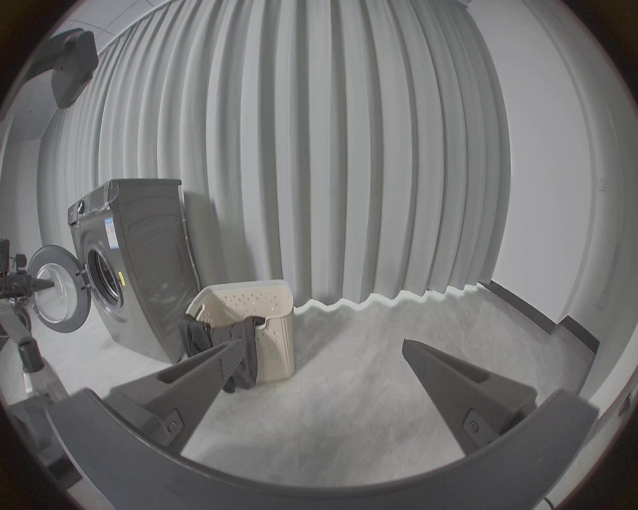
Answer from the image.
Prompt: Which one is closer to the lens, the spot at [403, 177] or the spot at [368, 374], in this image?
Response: The spot at [368, 374]

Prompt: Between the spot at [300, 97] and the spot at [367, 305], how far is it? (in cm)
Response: About 130.4 cm

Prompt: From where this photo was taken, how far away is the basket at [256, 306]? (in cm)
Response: About 73.4 cm

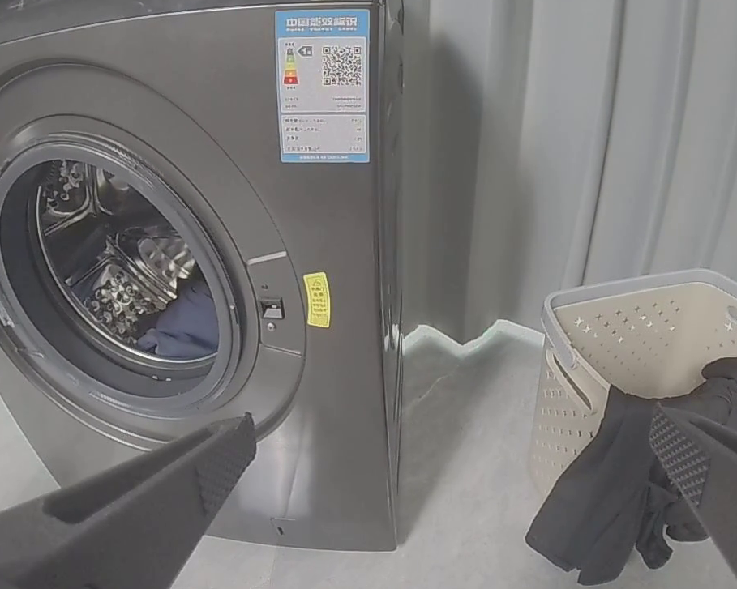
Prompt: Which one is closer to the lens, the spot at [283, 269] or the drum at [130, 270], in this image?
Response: The spot at [283, 269]

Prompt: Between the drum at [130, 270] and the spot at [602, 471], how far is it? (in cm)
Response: About 79.9 cm

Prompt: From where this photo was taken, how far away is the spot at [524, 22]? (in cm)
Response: About 68.5 cm

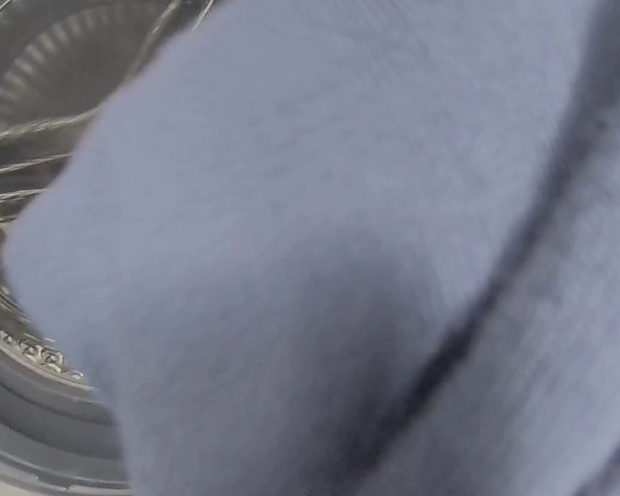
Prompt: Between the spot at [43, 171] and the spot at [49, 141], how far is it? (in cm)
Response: About 3.3 cm

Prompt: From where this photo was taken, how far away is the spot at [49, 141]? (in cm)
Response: About 33.5 cm

